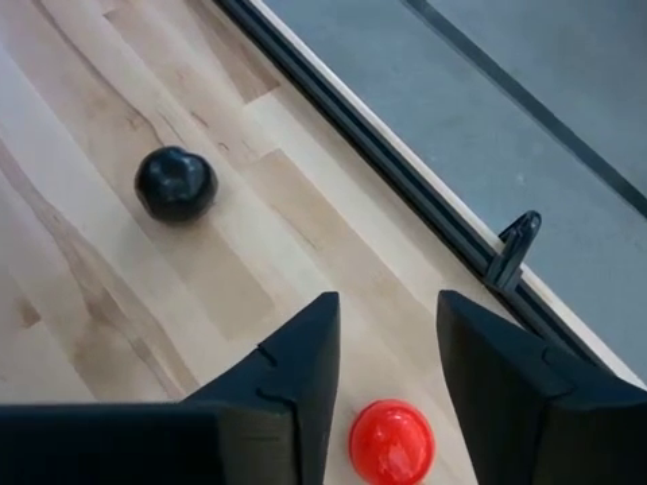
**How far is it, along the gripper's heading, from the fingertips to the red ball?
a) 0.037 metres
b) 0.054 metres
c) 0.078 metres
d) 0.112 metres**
d)

